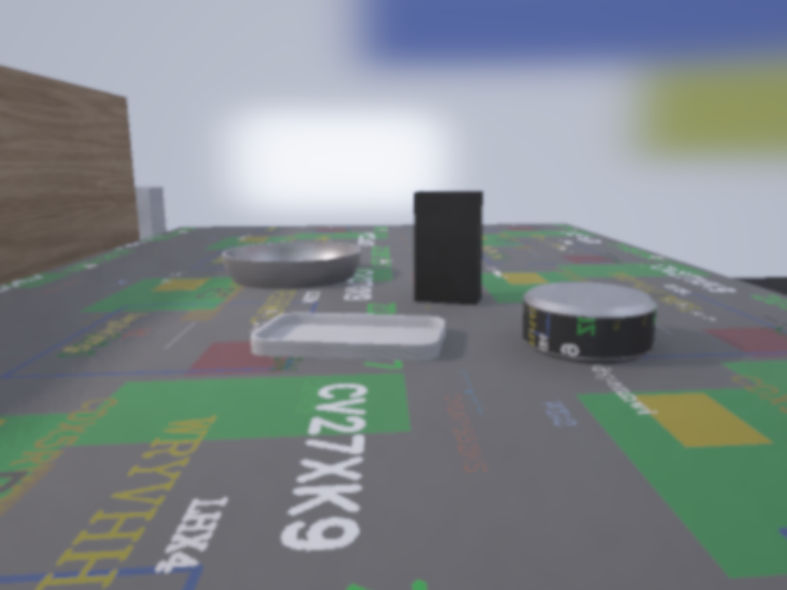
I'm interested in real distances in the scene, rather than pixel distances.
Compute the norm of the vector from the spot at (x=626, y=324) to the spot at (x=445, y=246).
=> about 7.5 in
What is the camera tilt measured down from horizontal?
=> about 13°
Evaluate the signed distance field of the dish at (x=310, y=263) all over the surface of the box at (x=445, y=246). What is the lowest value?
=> about 3.7 in
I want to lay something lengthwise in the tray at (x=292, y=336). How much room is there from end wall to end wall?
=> about 4.6 in
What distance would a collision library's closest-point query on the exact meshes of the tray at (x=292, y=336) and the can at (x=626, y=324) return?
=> about 2.1 in
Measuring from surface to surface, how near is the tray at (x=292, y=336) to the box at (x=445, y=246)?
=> about 3.2 in
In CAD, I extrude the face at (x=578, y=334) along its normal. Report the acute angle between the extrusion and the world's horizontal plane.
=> about 0°
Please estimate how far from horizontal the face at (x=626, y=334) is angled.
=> about 90°
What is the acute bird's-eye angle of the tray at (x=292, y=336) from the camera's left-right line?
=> about 10°
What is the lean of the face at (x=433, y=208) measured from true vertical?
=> about 0°
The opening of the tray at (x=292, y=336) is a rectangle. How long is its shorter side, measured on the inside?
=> about 2.5 in
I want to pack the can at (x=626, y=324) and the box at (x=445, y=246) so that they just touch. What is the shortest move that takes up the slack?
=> about 3.3 in
